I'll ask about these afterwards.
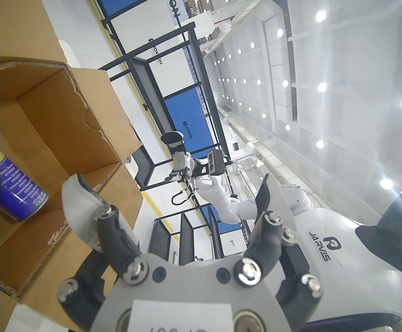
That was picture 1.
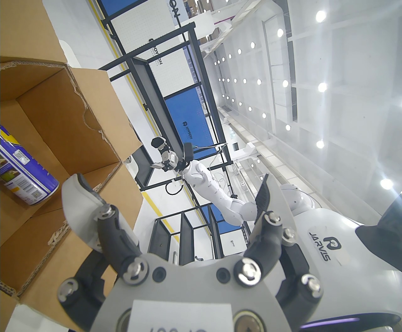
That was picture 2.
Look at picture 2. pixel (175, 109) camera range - 2.9 metres
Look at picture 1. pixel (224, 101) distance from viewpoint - 6.9 metres
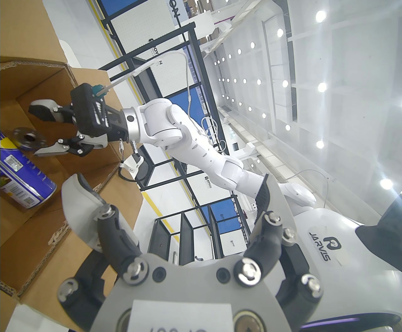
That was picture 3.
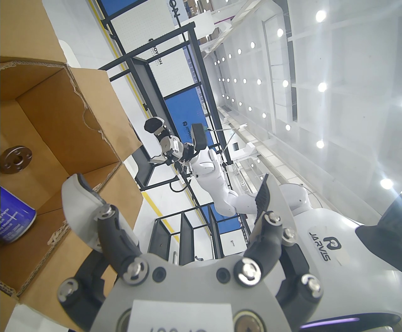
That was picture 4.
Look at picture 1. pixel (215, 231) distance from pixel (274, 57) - 5.4 metres
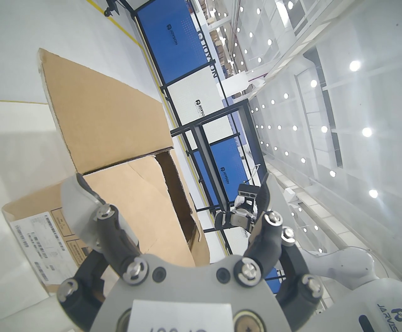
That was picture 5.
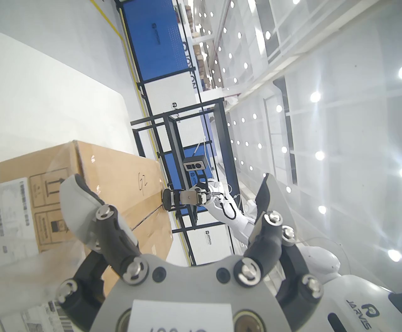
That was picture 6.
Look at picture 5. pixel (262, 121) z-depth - 6.8 metres
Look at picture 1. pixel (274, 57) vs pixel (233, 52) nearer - pixel (274, 57)
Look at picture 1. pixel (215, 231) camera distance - 1.7 metres
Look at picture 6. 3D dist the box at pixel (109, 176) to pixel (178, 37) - 3.5 metres
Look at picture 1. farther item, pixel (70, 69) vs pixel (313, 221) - pixel (313, 221)
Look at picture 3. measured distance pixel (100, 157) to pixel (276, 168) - 6.3 metres
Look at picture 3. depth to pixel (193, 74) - 2.6 metres
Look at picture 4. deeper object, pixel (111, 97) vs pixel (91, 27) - pixel (91, 27)
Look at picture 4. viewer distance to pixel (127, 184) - 0.4 metres
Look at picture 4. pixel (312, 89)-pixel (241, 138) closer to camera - pixel (312, 89)
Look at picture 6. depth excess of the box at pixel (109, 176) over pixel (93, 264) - 0.1 metres
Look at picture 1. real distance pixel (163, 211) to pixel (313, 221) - 2.1 metres
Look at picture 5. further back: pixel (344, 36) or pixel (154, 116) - pixel (344, 36)
